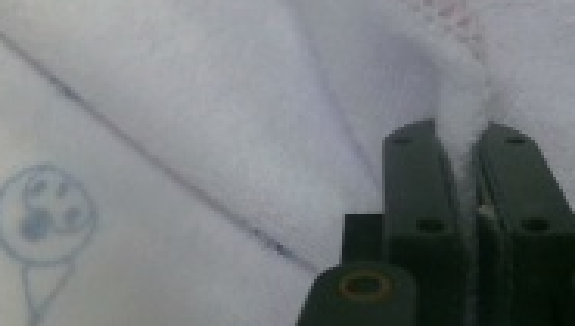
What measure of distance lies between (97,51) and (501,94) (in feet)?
0.28

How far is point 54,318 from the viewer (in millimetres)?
120

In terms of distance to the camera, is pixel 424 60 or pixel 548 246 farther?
pixel 424 60

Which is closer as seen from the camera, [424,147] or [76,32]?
[424,147]

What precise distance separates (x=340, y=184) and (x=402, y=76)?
22 mm

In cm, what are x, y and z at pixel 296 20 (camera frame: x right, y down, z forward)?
(0.2, -3.0, 14.1)

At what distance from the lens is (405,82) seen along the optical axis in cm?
11.8

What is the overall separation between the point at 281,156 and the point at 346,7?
0.03 meters

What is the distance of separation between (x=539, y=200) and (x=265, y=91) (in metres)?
0.07

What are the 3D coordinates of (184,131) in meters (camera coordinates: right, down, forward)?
(-0.019, -0.006, 0.133)

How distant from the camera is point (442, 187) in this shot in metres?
0.08

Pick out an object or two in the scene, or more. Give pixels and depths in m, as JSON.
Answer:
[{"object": "fabric", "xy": [467, 100], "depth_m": 0.106}]

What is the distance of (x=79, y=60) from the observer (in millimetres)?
151

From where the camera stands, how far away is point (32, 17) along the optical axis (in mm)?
163

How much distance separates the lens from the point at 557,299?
0.233 feet

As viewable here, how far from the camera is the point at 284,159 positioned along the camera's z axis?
4.92 inches

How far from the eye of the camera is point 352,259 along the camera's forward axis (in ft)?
0.27
